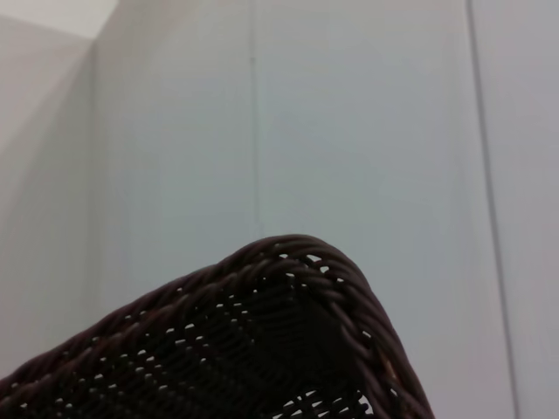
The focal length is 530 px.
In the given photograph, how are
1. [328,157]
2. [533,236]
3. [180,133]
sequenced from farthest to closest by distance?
[180,133], [328,157], [533,236]

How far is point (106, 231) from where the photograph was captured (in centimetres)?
124.4

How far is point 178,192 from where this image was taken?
3.251 ft

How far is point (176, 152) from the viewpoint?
1.021m

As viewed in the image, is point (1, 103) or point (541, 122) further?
point (1, 103)

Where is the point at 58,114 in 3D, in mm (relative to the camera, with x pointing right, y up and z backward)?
(-575, 243, -1350)

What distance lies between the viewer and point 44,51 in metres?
1.371

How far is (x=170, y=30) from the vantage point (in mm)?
1128

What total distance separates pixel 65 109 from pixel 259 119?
0.777 metres

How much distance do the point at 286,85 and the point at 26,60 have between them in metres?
0.887

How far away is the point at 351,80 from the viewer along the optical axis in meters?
0.652

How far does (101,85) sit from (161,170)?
0.502 meters

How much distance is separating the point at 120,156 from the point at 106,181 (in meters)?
0.082

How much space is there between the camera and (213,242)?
84.8cm

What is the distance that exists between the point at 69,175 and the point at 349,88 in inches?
35.88

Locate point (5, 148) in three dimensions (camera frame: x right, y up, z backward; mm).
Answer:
(-652, 145, -1246)

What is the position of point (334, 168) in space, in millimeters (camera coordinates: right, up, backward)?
(61, 52, -651)

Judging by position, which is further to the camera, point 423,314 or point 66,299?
point 66,299

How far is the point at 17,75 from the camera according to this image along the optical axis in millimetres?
1310

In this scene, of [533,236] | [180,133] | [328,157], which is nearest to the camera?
[533,236]

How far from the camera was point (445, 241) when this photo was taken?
20.11 inches

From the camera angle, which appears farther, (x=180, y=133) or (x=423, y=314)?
(x=180, y=133)

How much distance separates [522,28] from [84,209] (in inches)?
43.78
